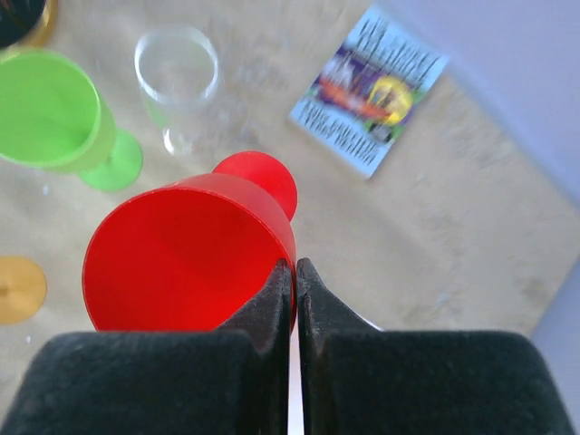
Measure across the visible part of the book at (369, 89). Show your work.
True size ≈ 13.0 cm
Endpoints: (329, 59), (409, 119)
Size in the image = √((409 − 329)² + (119 − 59)²) = 100 px
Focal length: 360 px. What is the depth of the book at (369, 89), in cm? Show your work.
Depth = focal length × true size / size in the image = 360 × 13.0 / 100 = 46.8 cm
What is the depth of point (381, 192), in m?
0.484
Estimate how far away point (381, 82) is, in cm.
46.8
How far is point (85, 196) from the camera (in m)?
0.405
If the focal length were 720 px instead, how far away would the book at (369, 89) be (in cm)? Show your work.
Depth = focal length × true size / size in the image = 720 × 13.0 / 100 = 93.6 cm
